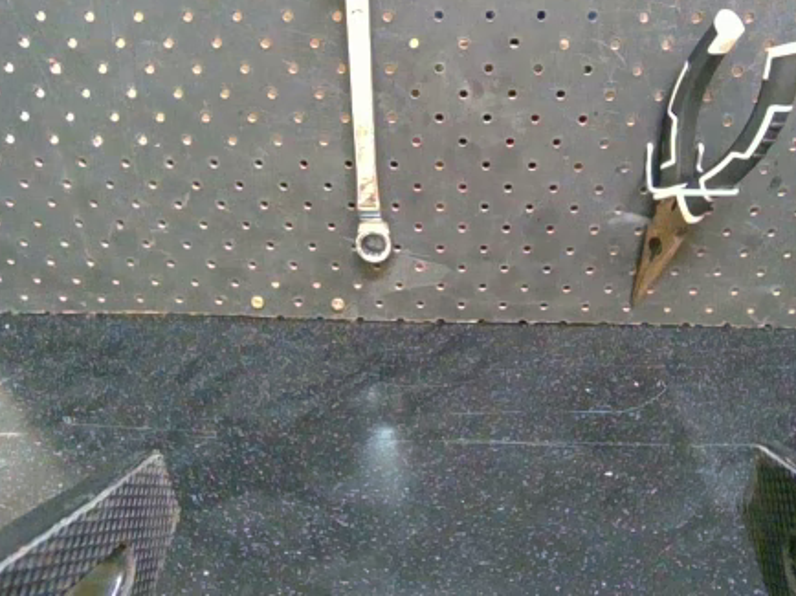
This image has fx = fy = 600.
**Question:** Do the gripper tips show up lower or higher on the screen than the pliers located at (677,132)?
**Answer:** lower

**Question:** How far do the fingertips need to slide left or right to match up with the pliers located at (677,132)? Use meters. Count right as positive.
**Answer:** +0.109

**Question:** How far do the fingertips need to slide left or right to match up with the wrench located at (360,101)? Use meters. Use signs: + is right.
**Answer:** -0.060

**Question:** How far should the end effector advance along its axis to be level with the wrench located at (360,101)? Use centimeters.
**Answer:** 24.6

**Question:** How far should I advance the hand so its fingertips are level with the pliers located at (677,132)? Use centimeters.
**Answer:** 25.5

